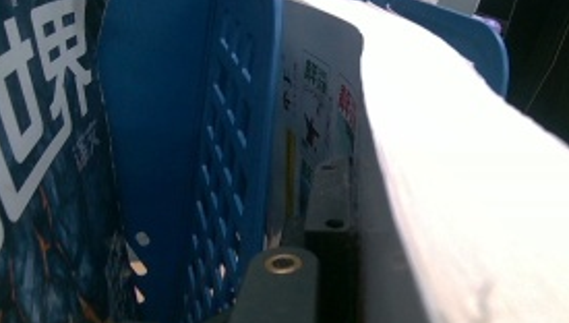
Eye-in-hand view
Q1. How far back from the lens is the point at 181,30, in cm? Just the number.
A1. 19.1

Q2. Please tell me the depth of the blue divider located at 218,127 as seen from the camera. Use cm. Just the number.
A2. 17.5

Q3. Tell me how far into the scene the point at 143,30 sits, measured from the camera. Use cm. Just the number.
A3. 18.7

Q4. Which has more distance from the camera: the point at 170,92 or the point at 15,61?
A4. point at 170,92

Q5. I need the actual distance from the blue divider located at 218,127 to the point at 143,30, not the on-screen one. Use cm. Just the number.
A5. 5.1

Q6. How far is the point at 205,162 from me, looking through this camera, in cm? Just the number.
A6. 19.7

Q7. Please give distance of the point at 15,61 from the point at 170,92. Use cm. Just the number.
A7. 8.2

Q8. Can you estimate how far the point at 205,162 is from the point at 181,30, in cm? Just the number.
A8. 5.5

